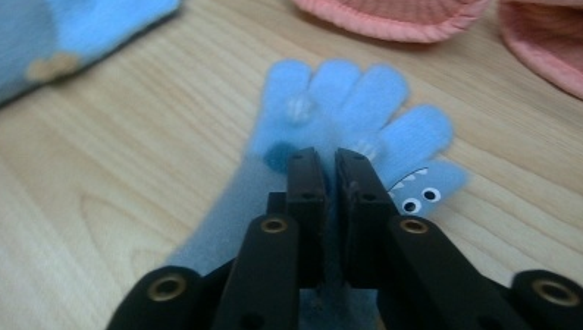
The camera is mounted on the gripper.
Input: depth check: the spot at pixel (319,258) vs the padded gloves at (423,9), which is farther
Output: Probably the padded gloves at (423,9).
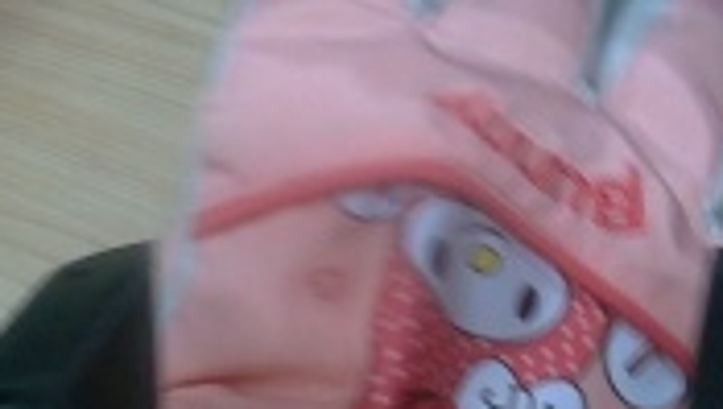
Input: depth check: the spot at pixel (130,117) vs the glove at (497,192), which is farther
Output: Probably the spot at pixel (130,117).
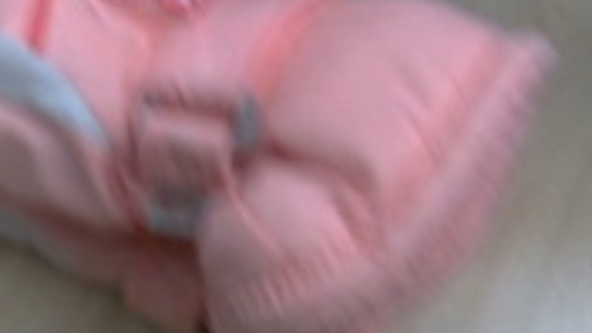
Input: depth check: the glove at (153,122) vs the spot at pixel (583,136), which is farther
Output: Probably the spot at pixel (583,136).
